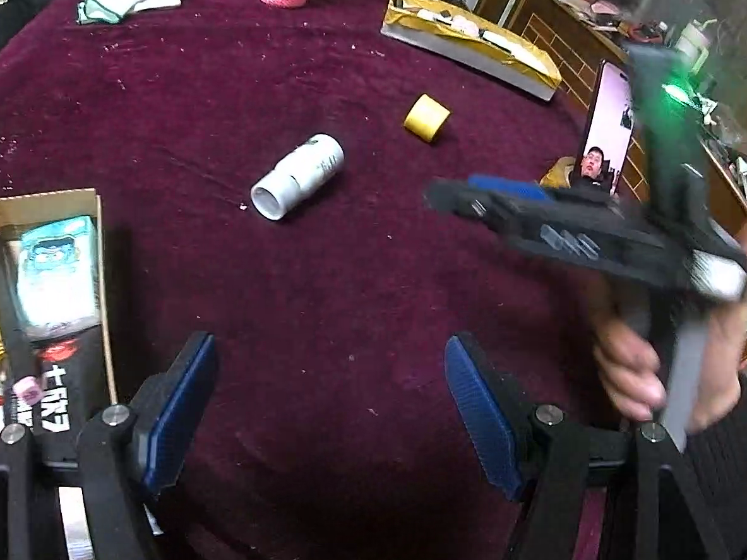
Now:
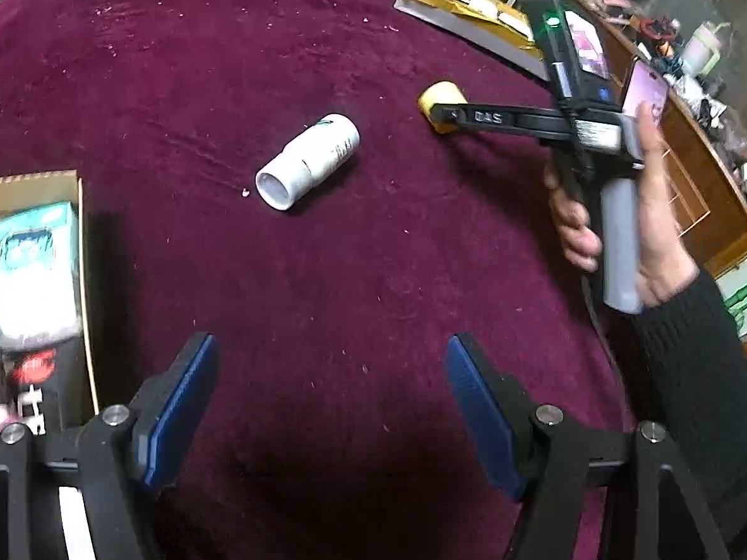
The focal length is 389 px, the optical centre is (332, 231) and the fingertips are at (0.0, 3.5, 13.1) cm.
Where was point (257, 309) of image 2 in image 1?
[256, 308]
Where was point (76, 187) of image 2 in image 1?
[95, 202]
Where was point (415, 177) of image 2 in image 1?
[400, 189]
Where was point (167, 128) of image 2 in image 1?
[173, 152]
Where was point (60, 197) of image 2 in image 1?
[81, 211]
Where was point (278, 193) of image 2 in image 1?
[270, 205]
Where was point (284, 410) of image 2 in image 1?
[283, 401]
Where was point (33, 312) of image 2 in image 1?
[59, 307]
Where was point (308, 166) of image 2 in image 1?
[296, 181]
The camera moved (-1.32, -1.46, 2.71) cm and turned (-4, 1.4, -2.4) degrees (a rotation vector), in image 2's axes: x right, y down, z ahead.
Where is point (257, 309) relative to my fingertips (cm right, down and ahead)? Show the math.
Match in image 1: (256, 308)
Lens distortion: small
Corrected for the turn = (256, 308) rotated by (4, -1.4, 2.4) degrees = (244, 277)
Disparity in y = 277 - 309 = -32 px
Pixels from centre = 277 - 231 = 46 px
Depth = (focal length · move down - pixels from centre · move ahead) / disparity = (389 · (-1.46) - 46 · 2.71) / (-32) = (-567.94 - 124.66) / (-32) = -692.6 / (-32) = 21.6 cm
Right of the camera = (x - centre x) · depth / focal length = (257 - 332) · 21.6 / 389 = -4.2 cm
Down from the camera = (y - centre y) · depth / focal length = (309 - 231) · 21.6 / 389 = 4.3 cm
From the fingertips = (right, down, depth) - fingertips = (-4.2, 4.3, 21.6) - (0.0, 3.5, 13.1) = (-4.2, 0.8, 8.5) cm
Is that point where the fingertips would close? no
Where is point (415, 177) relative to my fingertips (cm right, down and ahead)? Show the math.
Match in image 1: (400, 189)
Lens distortion: small
Corrected for the turn = (400, 189) rotated by (4, -1.4, 2.4) degrees = (393, 164)
Disparity in x = 393 - 415 = -22 px
Pixels from centre = 393 - 332 = 61 px
Depth = (focal length · move right - pixels from centre · move ahead) / disparity = (389 · (-1.32) - 61 · 2.71) / (-22) = (-513.48 - 165.31) / (-22) = -678.79 / (-22) = 30.9 cm
Right of the camera ≈ 6.7 cm
Down from the camera ≈ -4.4 cm
From the fingertips = (right, down, depth) - fingertips = (6.7, -4.4, 30.9) - (0.0, 3.5, 13.1) = (6.7, -7.9, 17.8) cm
Is that point where the fingertips would close? no
